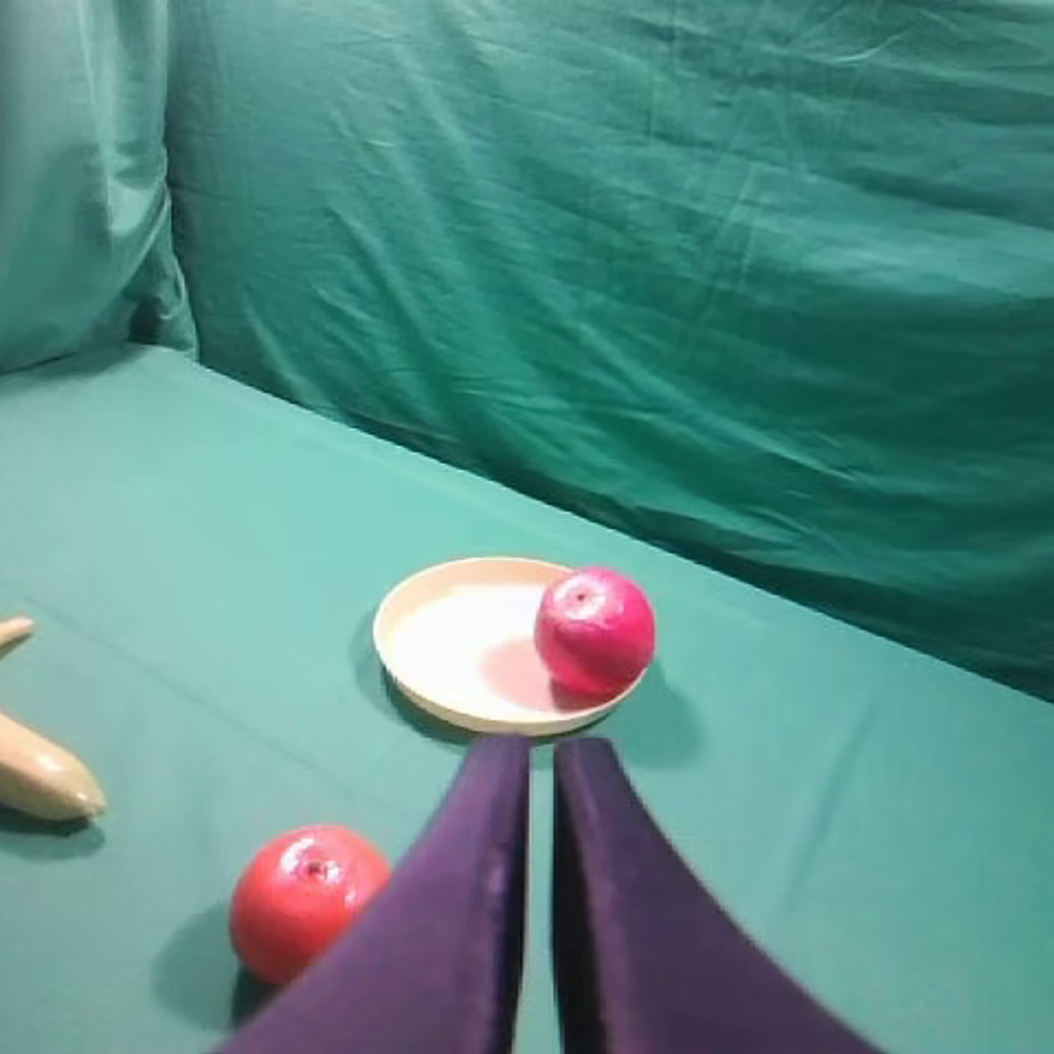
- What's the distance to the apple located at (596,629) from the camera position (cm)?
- 66.1 centimetres.
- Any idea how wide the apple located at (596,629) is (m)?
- 0.076 metres.
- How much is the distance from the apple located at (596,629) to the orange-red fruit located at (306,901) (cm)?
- 24.7 centimetres.
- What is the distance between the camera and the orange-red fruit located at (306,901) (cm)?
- 48.4 centimetres.
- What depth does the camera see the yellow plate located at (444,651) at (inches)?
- 28.7 inches.
